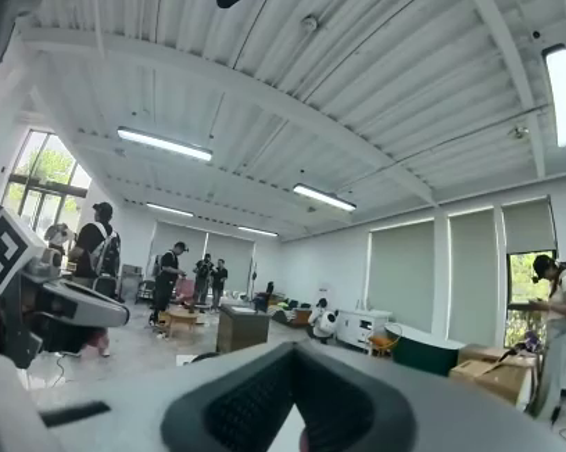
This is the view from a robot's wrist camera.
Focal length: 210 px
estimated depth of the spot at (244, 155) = 2.8m
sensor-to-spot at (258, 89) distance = 1.6m
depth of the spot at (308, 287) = 5.2m
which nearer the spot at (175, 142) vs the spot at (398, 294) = the spot at (175, 142)
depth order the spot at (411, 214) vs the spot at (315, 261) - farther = the spot at (315, 261)
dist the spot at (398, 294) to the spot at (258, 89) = 3.6m
